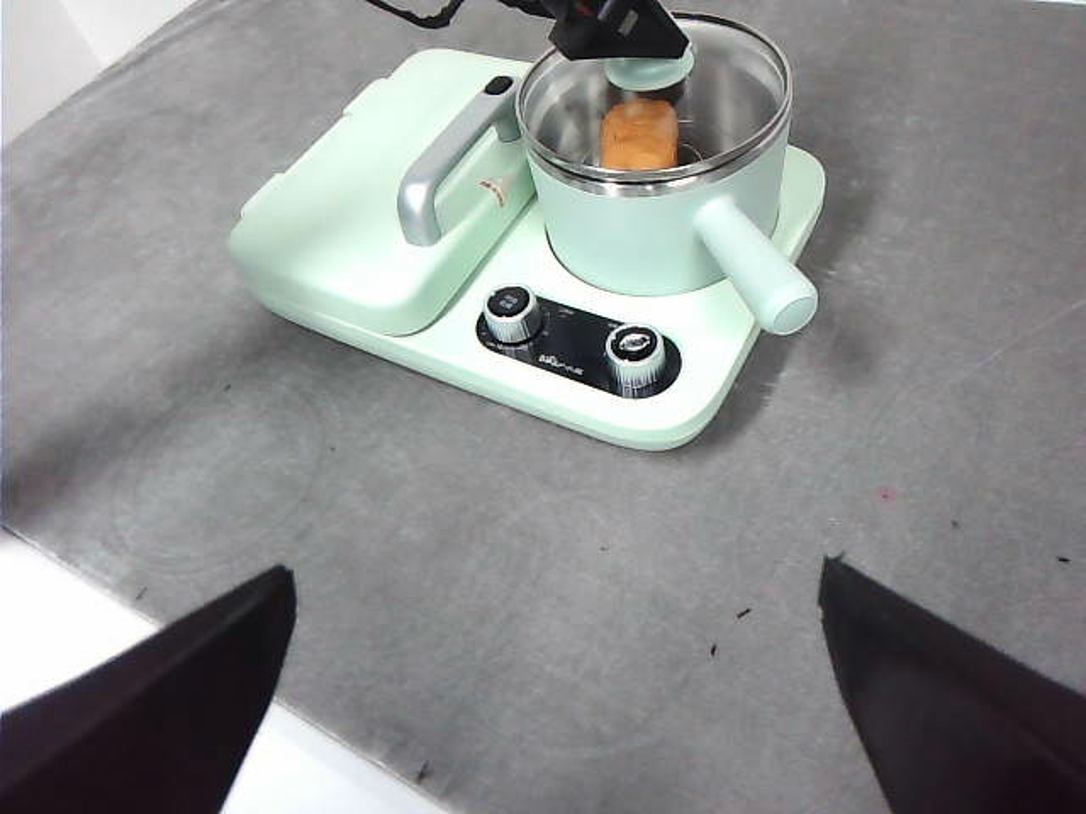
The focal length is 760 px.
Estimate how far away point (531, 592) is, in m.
0.432
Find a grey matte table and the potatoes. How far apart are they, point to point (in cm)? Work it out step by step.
Grey matte table: at (511, 562), depth ≈ 44.5 cm
Potatoes: at (640, 134), depth ≈ 43.4 cm
Offset in the image plane ≈ 25.6 cm
Depth offset = 44.5 − 43.4 = 1.1 cm
Straight-line distance = √(offset in the image plane² + depth offset²) = √(25.6² + 1.1²) = 25.6 cm
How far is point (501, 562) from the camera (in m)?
0.446
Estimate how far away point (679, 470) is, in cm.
46.2
